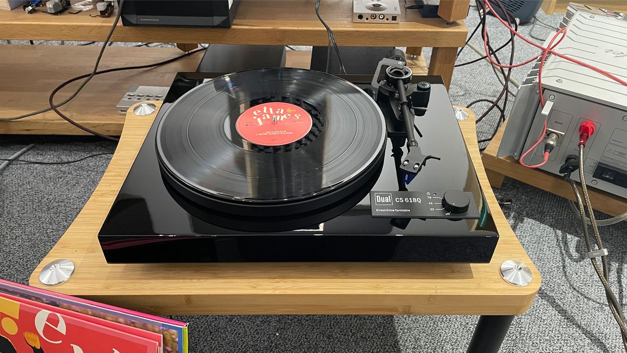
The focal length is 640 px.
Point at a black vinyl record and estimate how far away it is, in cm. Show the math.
Position in the image: (270, 141)
Opposite edges: (158, 149), (385, 134)
Span in pixels = √((385 − 158)² + (149 − 134)²) = 227 px
True span ≈ 29.2 cm
Distance = focal length × true span ÷ span in pixels = 640 × 29.2 ÷ 227 = 82.3 cm
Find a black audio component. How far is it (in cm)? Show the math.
Position in the image: (302, 174)
Opposite edges: (126, 178), (471, 168)
Span in pixels = √((471 − 126)² + (178 − 168)²) = 345 px
True span ≈ 42.1 cm
Distance = focal length × true span ÷ span in pixels = 640 × 42.1 ÷ 345 = 78.1 cm
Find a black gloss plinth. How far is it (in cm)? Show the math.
Position in the image: (305, 234)
Opposite edges: (104, 221), (480, 196)
Span in pixels = √((480 − 104)² + (221 − 196)²) = 377 px
True span ≈ 44.6 cm
Distance = focal length × true span ÷ span in pixels = 640 × 44.6 ÷ 377 = 75.7 cm
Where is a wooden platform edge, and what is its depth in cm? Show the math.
Position in the image: (281, 286)
Opposite edges: (48, 256), (537, 286)
Span in pixels = √((537 − 48)² + (286 − 256)²) = 490 px
True span ≈ 59.9 cm
Distance = focal length × true span ÷ span in pixels = 640 × 59.9 ÷ 490 = 78.2 cm
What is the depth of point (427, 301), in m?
0.79
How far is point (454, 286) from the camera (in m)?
0.78
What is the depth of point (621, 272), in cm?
122.8
